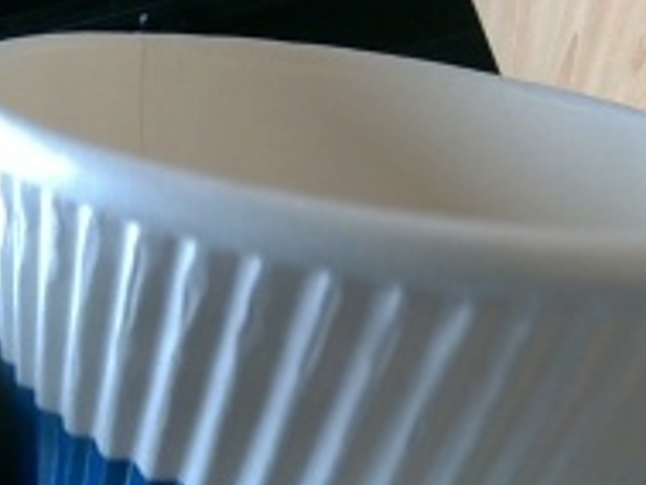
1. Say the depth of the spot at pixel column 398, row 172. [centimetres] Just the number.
12.4
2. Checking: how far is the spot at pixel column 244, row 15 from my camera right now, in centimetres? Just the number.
139.5
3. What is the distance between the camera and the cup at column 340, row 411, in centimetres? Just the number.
5.1
